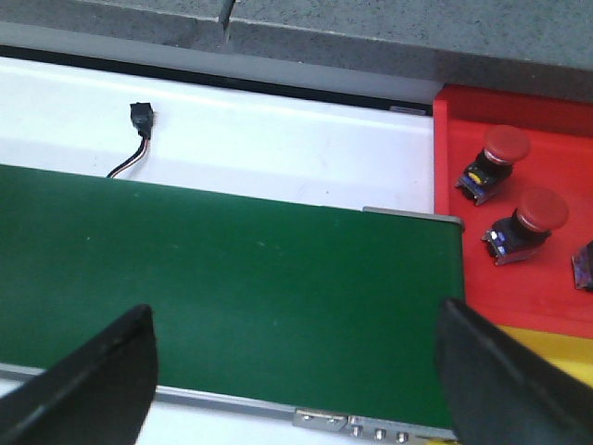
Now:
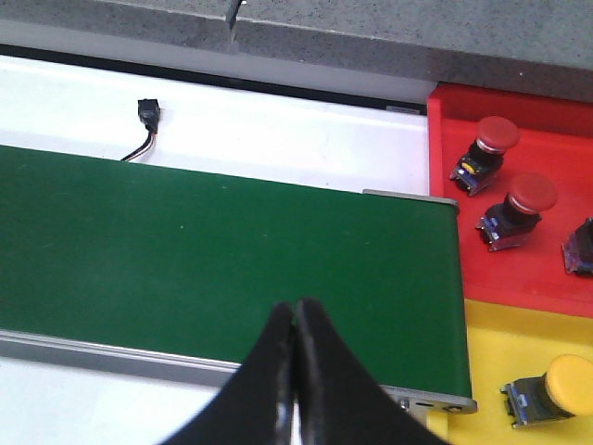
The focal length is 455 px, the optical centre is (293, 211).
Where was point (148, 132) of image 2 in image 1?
[141, 138]
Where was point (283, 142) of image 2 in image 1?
[282, 147]
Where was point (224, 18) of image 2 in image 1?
[217, 19]
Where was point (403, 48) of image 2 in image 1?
[408, 50]
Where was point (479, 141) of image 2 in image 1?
[487, 151]
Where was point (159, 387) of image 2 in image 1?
[155, 413]
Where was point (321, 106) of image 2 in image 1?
[321, 107]
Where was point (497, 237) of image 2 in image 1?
[503, 252]
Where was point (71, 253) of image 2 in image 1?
[60, 281]
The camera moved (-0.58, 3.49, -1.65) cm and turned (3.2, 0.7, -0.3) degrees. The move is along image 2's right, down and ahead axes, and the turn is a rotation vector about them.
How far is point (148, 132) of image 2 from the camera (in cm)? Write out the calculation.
Match in image 1: (141, 138)
Lens distortion: small
Without the rotation = (141, 138) rotated by (-3.2, -0.7, 0.3) degrees = (136, 163)
Parallax in y = 163 − 132 = 31 px
Pixels from centre = 163 − 211 = -48 px
Depth = (focal length × move down − pixels from centre × move ahead) ÷ parallax = (455 × 3.49 − (-48) × (-1.65)) ÷ 31 = (1587.95 − 79.2) ÷ 31 = 1508.75 ÷ 31 = 48.7 cm
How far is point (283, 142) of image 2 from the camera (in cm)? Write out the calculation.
Match in image 1: (282, 147)
Lens distortion: small
Without the rotation = (282, 147) rotated by (-3.2, -0.7, 0.3) degrees = (277, 173)
Parallax in y = 173 − 142 = 31 px
Pixels from centre = 173 − 211 = -38 px
Depth = (focal length × move down − pixels from centre × move ahead) ÷ parallax = (455 × 3.49 − (-38) × (-1.65)) ÷ 31 = (1587.95 − 62.7) ÷ 31 = 1525.25 ÷ 31 = 49.2 cm
